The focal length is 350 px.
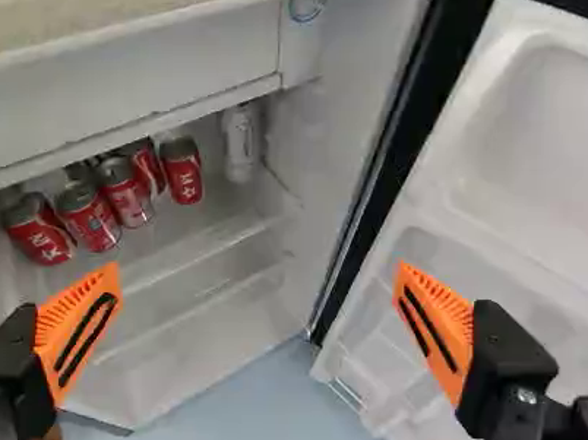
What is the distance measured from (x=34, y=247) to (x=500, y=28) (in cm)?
52.4

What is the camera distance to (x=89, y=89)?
8.92 inches

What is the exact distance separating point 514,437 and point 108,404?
630 millimetres

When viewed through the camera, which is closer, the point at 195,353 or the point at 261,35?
the point at 261,35

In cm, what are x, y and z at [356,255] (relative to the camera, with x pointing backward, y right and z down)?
(-48.9, 8.3, 4.7)

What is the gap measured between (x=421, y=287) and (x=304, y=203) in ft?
1.280

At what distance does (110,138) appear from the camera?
275mm

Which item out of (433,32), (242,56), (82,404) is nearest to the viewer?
(433,32)

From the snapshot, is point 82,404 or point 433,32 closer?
point 433,32

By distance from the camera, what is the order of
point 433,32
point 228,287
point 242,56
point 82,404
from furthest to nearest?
point 228,287
point 82,404
point 242,56
point 433,32

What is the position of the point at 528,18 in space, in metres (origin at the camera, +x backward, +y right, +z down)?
(-0.202, 0.132, -0.114)

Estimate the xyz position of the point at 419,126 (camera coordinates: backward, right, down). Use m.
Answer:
(-0.299, 0.103, -0.079)

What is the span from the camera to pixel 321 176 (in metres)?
0.462

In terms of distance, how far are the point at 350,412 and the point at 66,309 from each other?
2.364 feet

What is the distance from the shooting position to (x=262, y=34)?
283 millimetres

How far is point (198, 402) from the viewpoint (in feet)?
2.339

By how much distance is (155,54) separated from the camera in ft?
0.777

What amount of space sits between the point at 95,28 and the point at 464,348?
0.194 metres

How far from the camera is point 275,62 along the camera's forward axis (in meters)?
0.317

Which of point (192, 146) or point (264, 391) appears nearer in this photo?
point (192, 146)

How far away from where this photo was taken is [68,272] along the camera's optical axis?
52.8 centimetres

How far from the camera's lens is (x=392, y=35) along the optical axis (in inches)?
10.33

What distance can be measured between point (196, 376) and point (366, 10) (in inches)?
28.48
